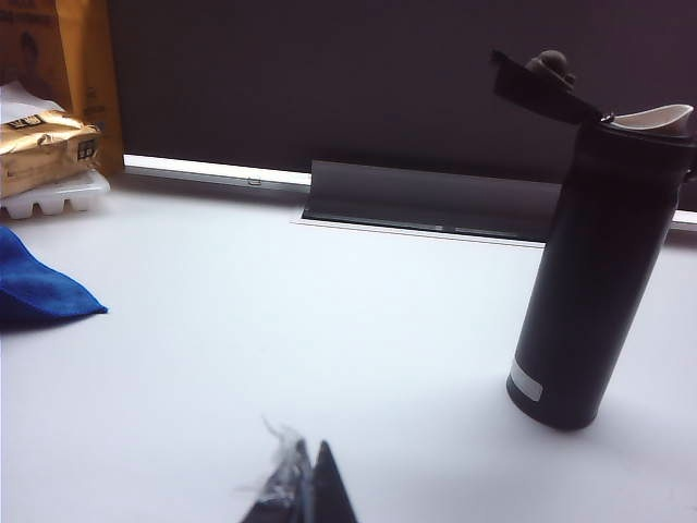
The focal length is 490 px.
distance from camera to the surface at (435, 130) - 708 mm
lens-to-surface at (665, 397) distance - 382 mm
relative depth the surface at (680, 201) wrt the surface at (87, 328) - 342 mm
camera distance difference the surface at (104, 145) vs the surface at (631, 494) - 402 mm
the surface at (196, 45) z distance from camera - 673 mm
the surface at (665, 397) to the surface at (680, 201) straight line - 471 mm
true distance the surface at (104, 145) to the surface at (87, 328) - 400 mm
